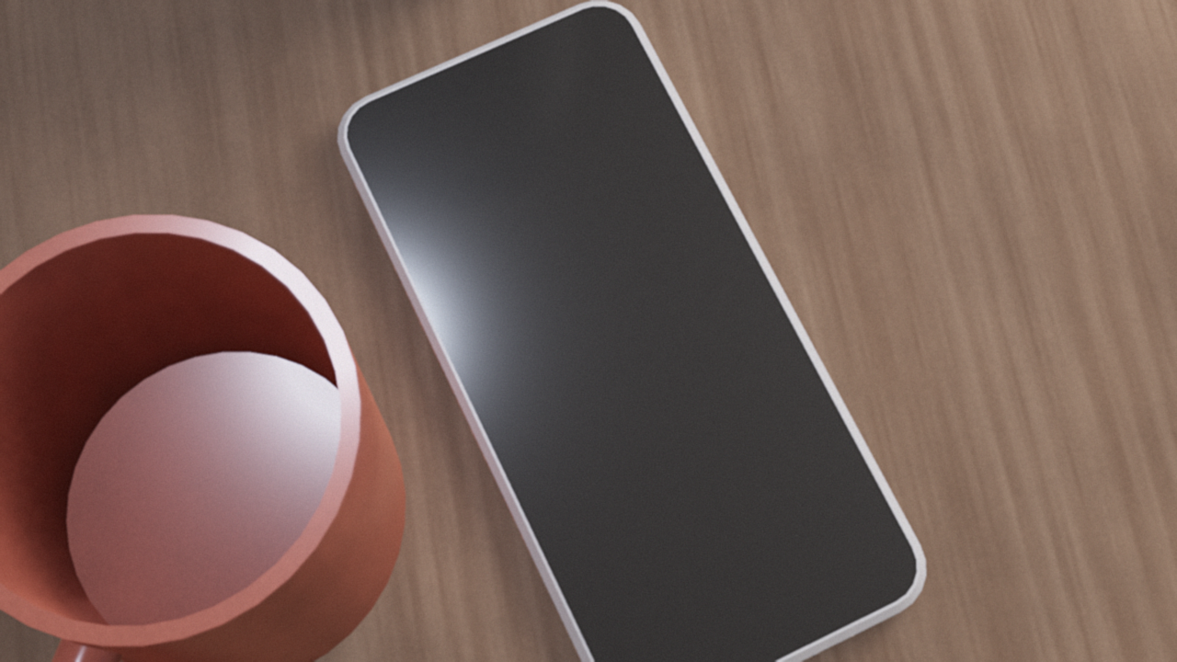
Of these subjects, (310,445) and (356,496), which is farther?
(310,445)

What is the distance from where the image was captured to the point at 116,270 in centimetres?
28.9

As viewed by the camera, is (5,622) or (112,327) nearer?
(112,327)

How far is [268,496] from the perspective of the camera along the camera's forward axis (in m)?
0.34

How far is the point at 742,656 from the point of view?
324 mm

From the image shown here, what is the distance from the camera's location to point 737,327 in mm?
342

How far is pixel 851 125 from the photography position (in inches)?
14.31

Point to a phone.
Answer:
(627, 353)

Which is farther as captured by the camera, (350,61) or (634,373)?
(350,61)

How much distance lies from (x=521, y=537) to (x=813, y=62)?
120mm

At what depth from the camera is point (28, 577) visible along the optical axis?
0.944 ft

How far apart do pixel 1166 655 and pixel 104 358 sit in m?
0.21

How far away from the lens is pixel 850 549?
1.083 ft

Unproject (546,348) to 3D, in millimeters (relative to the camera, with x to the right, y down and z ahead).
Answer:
(-8, 4, 341)

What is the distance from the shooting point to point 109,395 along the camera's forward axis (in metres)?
0.34

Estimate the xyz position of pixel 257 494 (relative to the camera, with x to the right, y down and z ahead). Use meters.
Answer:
(-0.065, 0.032, 0.336)

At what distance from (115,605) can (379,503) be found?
0.219 feet

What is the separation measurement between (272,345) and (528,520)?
0.198 feet
